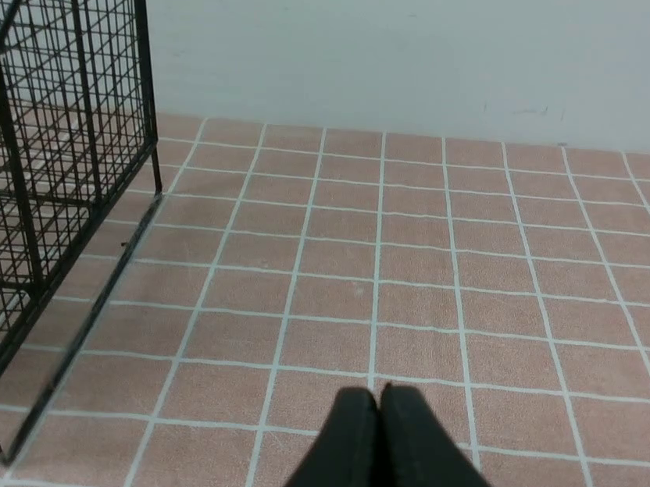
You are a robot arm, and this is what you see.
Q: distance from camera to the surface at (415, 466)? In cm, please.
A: About 8.7 cm.
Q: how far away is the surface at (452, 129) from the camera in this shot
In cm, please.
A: About 58.0 cm.
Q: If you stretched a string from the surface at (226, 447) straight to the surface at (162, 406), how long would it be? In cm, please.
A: About 3.9 cm.
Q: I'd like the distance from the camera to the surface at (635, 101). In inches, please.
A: About 21.7 in.
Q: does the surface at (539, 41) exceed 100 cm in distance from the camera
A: No.
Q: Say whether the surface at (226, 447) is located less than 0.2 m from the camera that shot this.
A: No.
